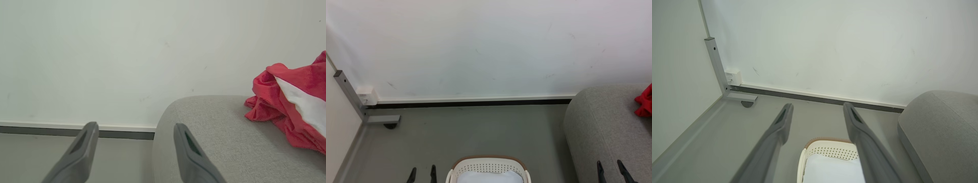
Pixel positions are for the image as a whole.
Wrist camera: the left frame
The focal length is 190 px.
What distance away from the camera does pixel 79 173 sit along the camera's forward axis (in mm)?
75

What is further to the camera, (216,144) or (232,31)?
(232,31)

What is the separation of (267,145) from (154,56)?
500mm

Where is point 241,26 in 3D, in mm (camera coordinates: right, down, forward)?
(267, -220, 730)

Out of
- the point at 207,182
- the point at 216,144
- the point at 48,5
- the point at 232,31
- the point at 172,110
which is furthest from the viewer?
the point at 232,31

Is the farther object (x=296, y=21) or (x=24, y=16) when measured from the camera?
(x=296, y=21)

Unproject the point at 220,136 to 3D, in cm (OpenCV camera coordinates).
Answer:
(10.6, 8.4, 36.9)

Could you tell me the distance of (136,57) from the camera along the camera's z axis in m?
0.730

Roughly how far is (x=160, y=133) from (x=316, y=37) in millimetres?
685

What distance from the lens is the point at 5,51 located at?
2.173ft

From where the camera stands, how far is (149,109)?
32.30 inches

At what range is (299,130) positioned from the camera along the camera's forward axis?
0.308m

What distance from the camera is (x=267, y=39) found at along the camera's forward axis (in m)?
0.756

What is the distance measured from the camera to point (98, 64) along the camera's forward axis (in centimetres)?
72.4

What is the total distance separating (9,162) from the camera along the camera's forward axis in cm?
63.1

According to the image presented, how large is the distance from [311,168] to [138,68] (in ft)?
1.931

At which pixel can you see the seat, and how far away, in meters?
(241,180), 0.280 meters

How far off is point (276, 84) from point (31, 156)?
82.8 centimetres
